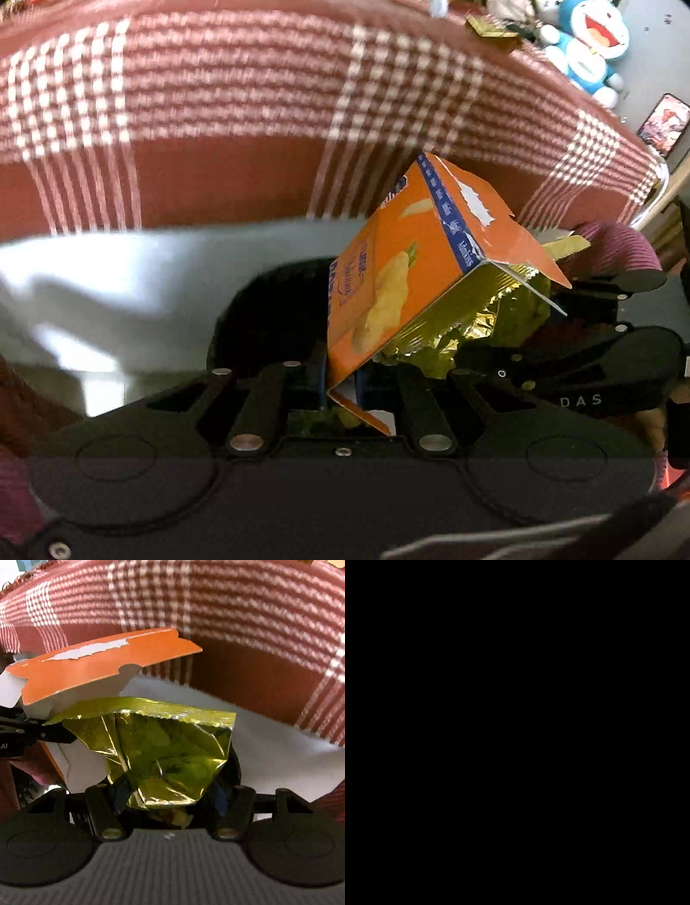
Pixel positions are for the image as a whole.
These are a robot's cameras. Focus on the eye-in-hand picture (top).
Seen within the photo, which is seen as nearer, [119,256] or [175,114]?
[175,114]

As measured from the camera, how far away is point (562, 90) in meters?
0.222

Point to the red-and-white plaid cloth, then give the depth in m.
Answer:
[216, 108], 0.153 m

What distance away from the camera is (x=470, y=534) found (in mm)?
34

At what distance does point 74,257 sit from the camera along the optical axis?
0.277 metres

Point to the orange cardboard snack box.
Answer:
(397, 276)

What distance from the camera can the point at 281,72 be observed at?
14.7 cm

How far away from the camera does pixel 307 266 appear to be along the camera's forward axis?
0.348 meters

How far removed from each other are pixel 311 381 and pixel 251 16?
0.556ft

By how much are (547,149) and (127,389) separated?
83.3 centimetres

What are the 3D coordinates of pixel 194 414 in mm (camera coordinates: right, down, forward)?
(-36, 34, 66)

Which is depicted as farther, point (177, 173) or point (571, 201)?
point (571, 201)

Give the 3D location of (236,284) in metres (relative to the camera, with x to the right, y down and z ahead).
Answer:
(-0.127, 0.016, 0.369)

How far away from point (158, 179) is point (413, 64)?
6.79 inches

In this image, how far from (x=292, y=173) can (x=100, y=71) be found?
0.143 metres

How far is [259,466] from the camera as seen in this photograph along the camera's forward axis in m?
0.051

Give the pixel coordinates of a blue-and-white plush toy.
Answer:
(591,48)

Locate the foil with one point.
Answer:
[474,327]

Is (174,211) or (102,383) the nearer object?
(174,211)

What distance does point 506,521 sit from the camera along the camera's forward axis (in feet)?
0.115

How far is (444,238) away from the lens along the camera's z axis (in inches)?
4.10
